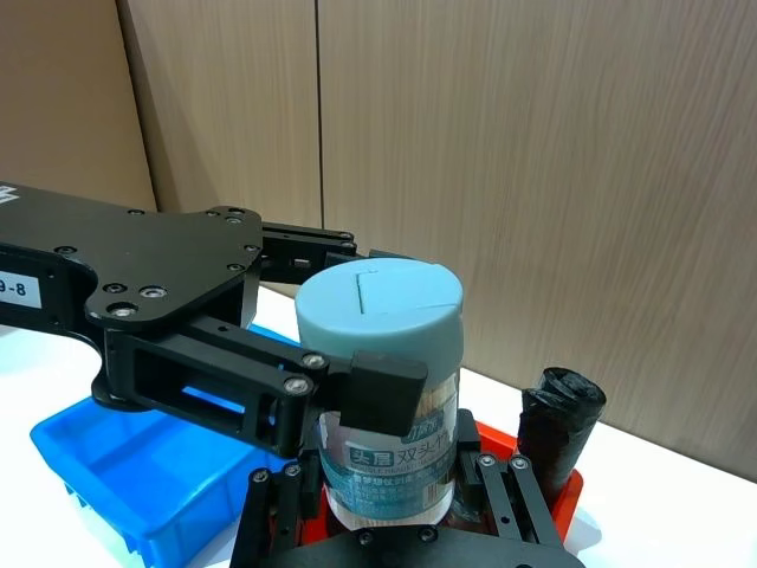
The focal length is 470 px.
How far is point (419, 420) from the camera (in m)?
0.119
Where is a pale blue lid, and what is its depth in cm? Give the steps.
Location: (395, 307)
Edges: (303, 284), (462, 335)
Apparent size = sqrt((462 - 303)^2 + (335 - 284)^2) = 167 px
Real size ≈ 4.5 cm
Depth = focal length * real size / apparent size = 470 * 4.5 / 167 = 12.7 cm
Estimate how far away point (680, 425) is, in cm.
48.9
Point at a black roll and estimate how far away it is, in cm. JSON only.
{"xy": [561, 413], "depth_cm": 32.8}
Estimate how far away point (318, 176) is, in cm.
65.1
